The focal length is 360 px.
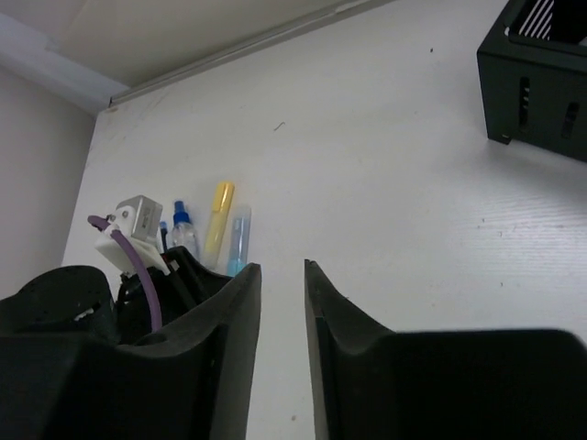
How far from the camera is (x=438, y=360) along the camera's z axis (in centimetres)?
3.2

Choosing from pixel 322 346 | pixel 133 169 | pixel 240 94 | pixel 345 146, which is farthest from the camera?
pixel 133 169

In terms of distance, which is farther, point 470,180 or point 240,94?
point 240,94

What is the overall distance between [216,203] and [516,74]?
361 millimetres

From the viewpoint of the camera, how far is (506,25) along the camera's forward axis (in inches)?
9.09

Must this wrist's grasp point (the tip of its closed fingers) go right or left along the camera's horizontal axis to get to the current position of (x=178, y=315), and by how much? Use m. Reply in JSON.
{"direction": "left", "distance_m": 0.099}

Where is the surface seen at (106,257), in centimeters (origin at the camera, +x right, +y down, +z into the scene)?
(-17.1, 3.1, 32.7)

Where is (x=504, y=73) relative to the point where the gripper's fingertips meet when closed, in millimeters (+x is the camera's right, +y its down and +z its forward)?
(147, -120, 92)

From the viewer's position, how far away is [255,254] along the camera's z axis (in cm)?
45.2

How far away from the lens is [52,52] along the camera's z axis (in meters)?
0.70

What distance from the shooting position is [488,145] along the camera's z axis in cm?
34.5

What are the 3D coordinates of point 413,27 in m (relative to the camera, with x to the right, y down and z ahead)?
(0.139, -0.230, 0.422)

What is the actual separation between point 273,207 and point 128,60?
469 mm

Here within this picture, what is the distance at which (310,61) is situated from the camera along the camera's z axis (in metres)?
0.49

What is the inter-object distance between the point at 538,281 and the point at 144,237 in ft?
1.11

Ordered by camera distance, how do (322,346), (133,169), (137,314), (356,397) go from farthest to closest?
1. (133,169)
2. (137,314)
3. (322,346)
4. (356,397)

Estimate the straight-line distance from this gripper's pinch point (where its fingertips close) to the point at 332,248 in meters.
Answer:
0.26

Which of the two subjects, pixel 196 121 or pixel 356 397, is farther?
pixel 196 121

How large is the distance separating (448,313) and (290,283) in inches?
6.69

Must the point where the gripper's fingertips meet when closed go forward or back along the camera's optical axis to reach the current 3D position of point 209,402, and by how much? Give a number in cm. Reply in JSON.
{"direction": "back", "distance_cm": 8.2}

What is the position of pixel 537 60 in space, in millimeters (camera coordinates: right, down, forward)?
(148, -99, 218)

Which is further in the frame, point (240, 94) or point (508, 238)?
point (240, 94)

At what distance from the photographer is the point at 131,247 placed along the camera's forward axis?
293 mm

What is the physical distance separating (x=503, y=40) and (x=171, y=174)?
48.4 centimetres

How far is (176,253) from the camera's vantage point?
0.34m

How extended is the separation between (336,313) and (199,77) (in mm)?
614

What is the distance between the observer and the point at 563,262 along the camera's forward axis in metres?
0.29
